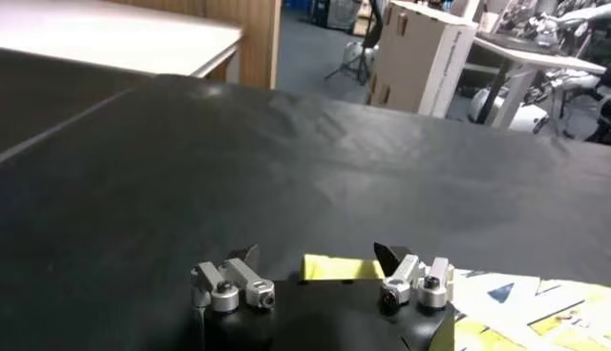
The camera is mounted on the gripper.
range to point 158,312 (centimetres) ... 19
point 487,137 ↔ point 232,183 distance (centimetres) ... 41
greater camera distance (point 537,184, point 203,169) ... point 537,184
